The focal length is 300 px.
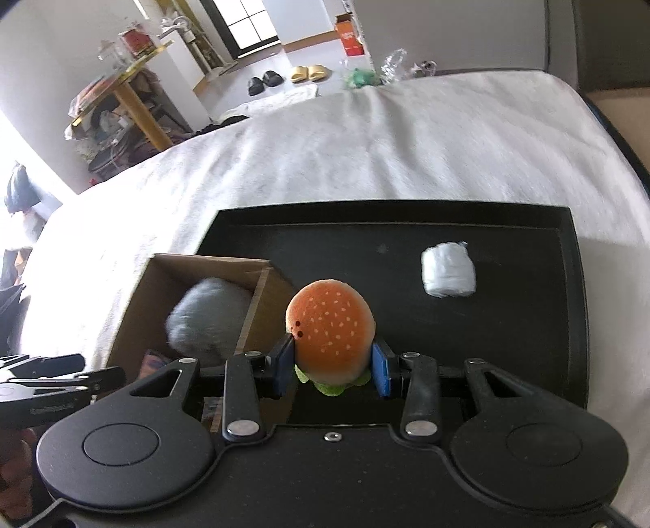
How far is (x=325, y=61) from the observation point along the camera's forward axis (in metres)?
1.694

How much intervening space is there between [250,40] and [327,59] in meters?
1.365

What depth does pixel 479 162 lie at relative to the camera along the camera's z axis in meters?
0.319

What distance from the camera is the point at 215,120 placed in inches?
66.86

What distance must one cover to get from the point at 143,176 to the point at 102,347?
1.531ft

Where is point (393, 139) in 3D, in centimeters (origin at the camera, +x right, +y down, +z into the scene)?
(8.3, -18.0, 38.9)

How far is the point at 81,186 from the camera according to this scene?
3.822 ft

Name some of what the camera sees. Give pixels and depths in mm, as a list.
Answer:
- black tray [571, 284]: 201 mm

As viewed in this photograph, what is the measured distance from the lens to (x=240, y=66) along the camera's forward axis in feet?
7.592

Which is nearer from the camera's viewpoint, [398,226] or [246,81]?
[398,226]

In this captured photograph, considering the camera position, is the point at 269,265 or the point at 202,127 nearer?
the point at 269,265

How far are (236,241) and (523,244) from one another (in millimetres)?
326

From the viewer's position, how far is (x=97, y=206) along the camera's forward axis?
2.225ft

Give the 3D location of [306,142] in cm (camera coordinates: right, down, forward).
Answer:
(-4.5, -20.3, 45.4)

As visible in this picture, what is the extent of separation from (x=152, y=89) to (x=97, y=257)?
1.180m

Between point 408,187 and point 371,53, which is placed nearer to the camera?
point 408,187

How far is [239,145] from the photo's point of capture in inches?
20.78

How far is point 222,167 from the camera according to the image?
0.503 metres
